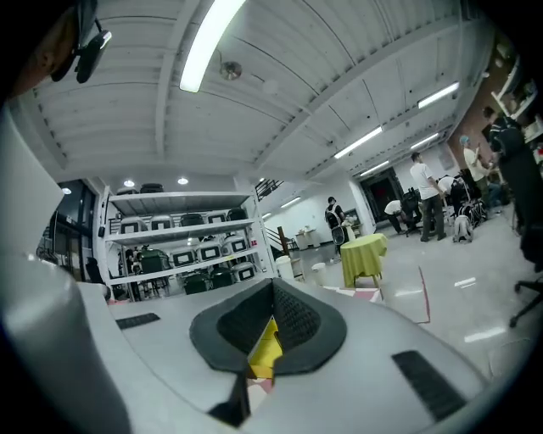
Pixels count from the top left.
Question: Can you tell how far the surface at (226, 256) is from the camera in centimeters?
Answer: 152cm

Question: Which would the camera see as farther away: the surface at (308, 219) or the surface at (194, 129)?
Answer: the surface at (308, 219)

Question: Find the distance between the surface at (378, 278) and the camera. In centimeters, please.
Answer: 163cm

Question: Can you tell how far the surface at (366, 120) is from the camera in centimeters?
Answer: 217cm

Question: Next: the surface at (198, 219) or the surface at (294, 207), which is closer to the camera?
Answer: the surface at (198, 219)

